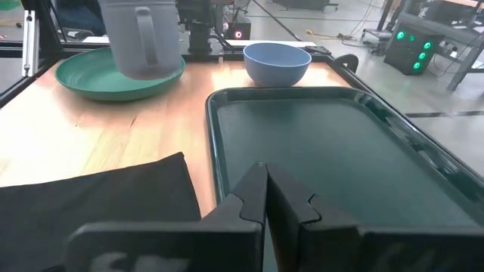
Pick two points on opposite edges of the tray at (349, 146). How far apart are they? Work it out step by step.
Physical size ≈ 35.8 cm
Edge pixels: (211, 148), (461, 161)
Apparent size = √((461 − 211)² + (161 − 148)²) = 250 px
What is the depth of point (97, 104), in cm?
45.2
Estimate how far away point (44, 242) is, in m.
0.236
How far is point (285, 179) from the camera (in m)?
0.082
